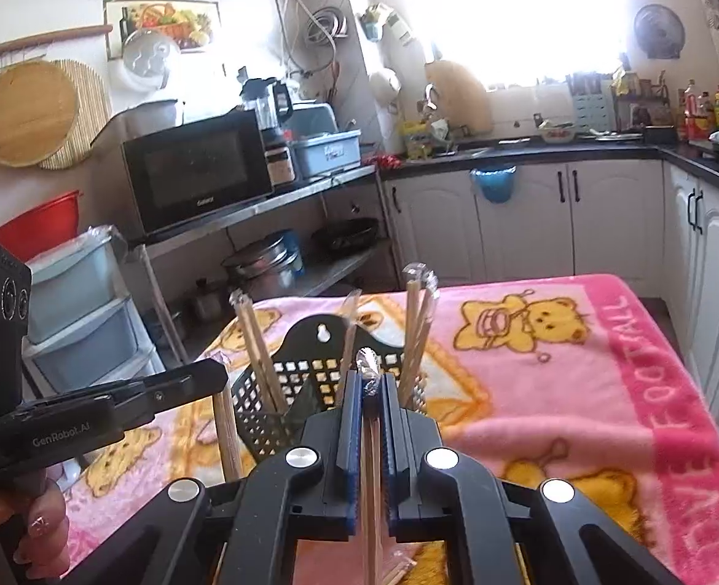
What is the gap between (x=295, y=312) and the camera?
79.7cm

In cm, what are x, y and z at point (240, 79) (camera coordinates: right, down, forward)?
(-53.8, -94.9, 143.8)

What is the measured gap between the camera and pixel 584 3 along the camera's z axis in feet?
4.242

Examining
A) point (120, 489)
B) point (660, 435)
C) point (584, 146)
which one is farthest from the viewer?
point (584, 146)

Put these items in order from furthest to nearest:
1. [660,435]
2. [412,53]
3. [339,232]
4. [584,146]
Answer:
[412,53] → [339,232] → [584,146] → [660,435]

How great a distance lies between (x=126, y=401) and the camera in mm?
129

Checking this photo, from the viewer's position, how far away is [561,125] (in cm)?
144.6

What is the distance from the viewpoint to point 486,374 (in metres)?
0.455

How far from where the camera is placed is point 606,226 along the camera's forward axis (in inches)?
49.23

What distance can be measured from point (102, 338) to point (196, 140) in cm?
56.4

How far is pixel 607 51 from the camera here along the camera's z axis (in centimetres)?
134.6

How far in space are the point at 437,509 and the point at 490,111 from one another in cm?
214.5

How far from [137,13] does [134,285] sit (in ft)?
3.560

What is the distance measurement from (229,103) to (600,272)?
1736 mm

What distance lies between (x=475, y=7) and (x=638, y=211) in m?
1.468

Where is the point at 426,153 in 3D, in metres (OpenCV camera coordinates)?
(0.340, -0.707, 1.810)

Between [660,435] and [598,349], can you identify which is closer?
[660,435]

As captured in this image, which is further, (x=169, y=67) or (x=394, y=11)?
(x=394, y=11)

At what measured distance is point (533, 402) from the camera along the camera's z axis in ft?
1.257

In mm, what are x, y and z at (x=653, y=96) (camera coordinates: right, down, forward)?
(1396, -936, 1203)

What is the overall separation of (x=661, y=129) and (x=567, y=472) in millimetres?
1643

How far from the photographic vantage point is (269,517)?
61mm

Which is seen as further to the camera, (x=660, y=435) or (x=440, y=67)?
(x=440, y=67)
